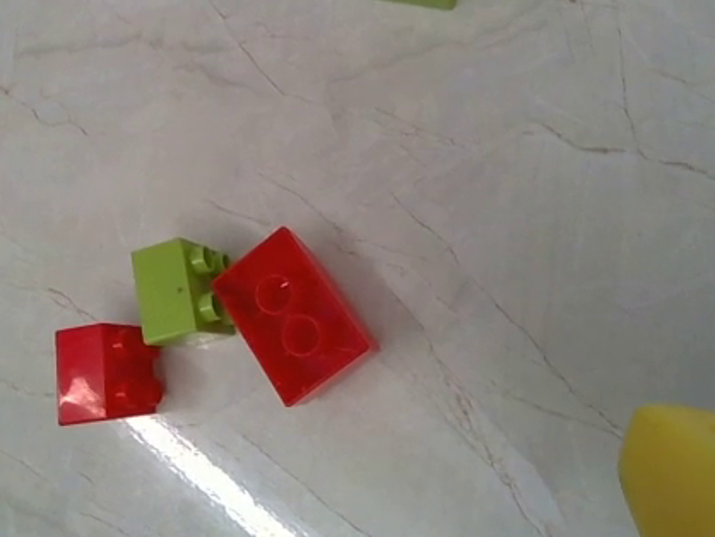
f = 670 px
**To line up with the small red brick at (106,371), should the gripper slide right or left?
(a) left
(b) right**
a

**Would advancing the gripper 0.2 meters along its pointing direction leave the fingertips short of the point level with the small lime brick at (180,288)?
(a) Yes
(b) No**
b

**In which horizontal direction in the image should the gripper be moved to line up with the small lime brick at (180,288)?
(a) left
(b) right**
a

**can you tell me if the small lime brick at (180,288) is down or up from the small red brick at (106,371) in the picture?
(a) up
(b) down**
a

